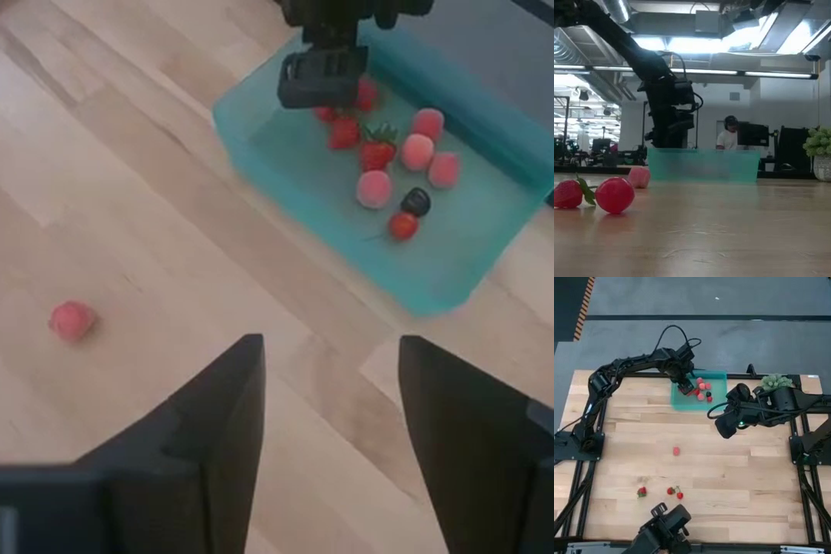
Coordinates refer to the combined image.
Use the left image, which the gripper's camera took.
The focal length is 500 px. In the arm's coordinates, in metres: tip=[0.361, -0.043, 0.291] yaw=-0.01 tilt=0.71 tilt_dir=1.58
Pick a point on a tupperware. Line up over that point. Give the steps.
Tupperware: pixel (398, 170)
Where the gripper would land: (318, 436)
Gap right in the image ~ 0.078 m
Gap up in the image ~ 0.241 m
Image right, in the arm's axes = (cos(yaw), sin(yaw)) = (cos(-0.01), sin(-0.01)) = (1.000, -0.010)
Image up, in the arm's axes = (-sin(yaw), cos(yaw)) = (0.010, 1.000)
Move = gap right * image right + gap up * image up = 0.078 * (1.000, -0.010) + 0.241 * (0.010, 1.000) = (0.080, 0.240) m
Target = tip + move = (0.361, -0.043) + (0.080, 0.240) = (0.441, 0.197) m
Distance to move = sqrt(0.080**2 + 0.240**2) = 0.253 m
Lined up before moving (within 0.02 m)? 0.253 >= 0.02, so no
